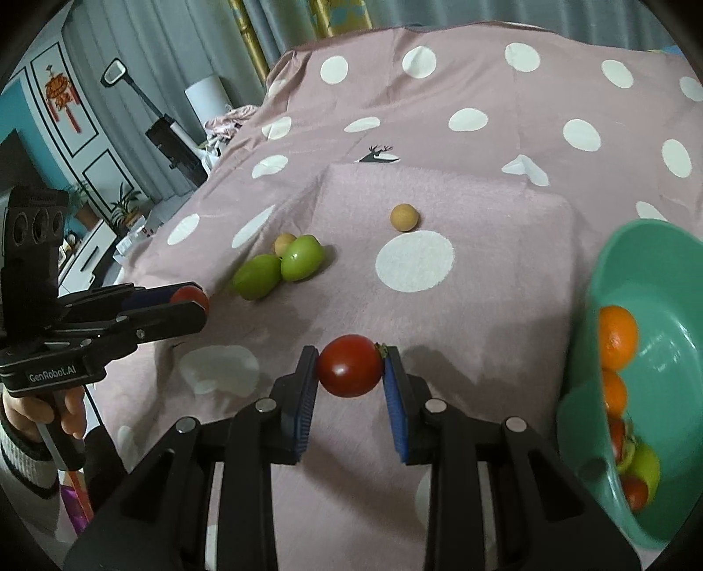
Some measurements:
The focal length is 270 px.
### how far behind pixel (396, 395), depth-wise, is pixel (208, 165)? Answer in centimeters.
55.1 cm

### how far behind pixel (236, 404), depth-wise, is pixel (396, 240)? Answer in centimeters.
9.2 cm

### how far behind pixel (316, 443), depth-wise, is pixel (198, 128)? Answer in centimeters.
100.2 cm

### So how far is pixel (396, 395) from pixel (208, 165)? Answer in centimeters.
79.8 cm

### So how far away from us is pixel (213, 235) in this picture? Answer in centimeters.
33.9 cm

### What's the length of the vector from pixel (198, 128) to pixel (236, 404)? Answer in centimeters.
161.2 cm

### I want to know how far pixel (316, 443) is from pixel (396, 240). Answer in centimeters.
18.4 cm

